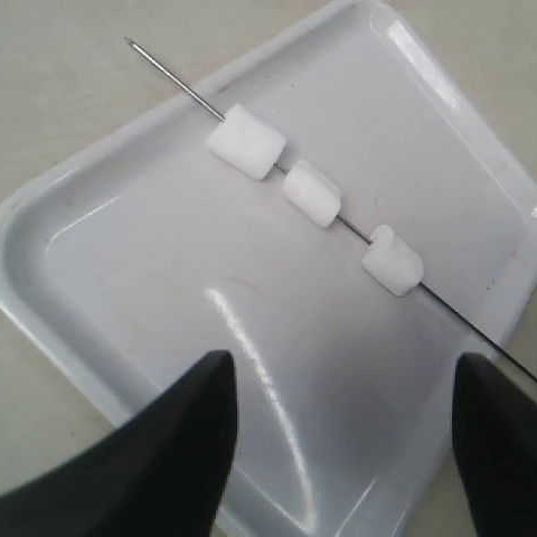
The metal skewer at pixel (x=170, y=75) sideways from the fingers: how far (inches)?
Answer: 3.1 in to the left.
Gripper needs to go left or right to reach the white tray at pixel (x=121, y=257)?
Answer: Left.
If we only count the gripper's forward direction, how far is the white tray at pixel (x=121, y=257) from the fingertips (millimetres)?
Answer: 96 mm.
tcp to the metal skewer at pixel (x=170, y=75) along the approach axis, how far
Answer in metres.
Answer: 0.158 m.
